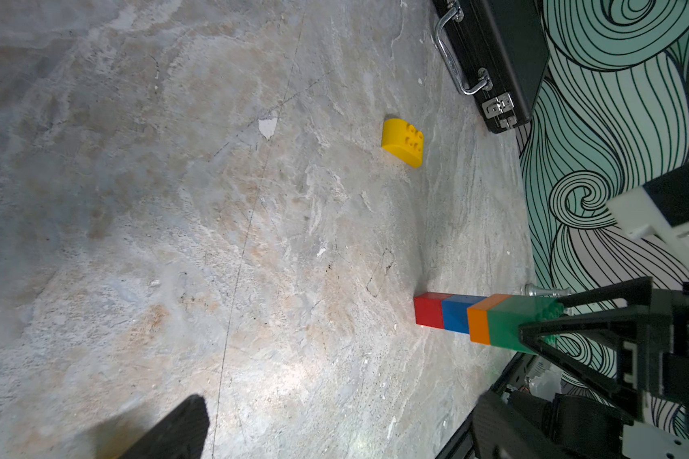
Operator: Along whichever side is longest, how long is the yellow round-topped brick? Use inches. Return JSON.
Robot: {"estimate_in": 2}
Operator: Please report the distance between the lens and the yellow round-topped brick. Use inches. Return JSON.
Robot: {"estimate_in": 12}
